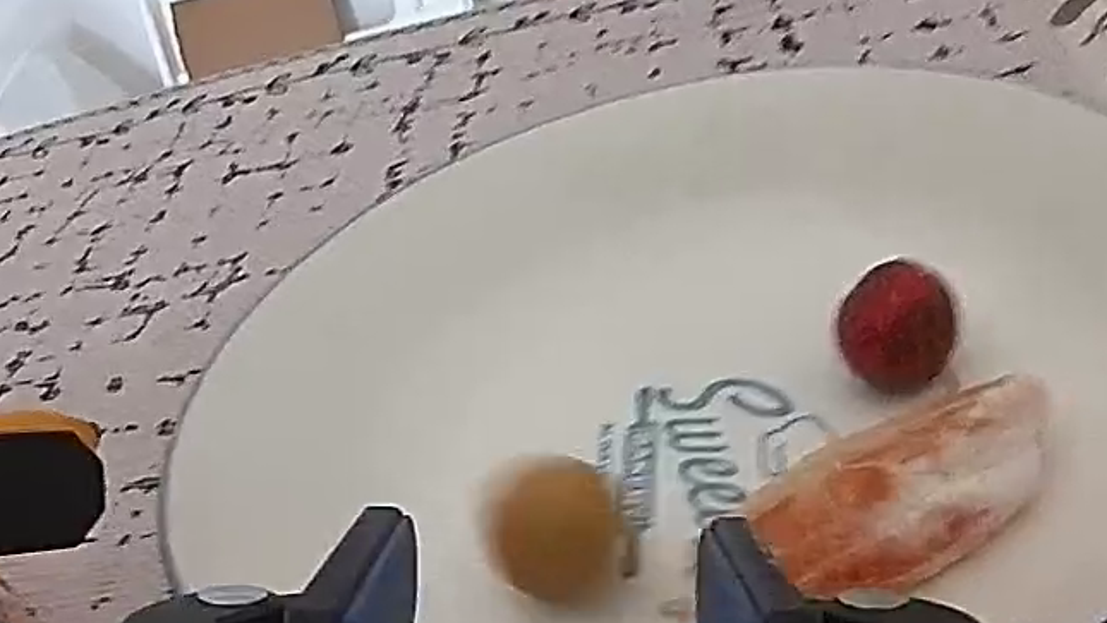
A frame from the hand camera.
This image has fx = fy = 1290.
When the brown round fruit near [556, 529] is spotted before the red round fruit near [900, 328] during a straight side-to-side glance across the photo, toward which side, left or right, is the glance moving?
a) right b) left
a)
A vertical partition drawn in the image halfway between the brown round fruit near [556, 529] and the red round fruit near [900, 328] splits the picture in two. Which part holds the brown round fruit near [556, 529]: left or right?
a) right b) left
b)
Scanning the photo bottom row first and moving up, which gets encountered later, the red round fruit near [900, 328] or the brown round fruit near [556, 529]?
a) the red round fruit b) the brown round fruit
a)
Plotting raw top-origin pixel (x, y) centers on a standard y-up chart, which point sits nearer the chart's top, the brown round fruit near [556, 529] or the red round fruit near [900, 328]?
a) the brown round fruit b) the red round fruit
a)
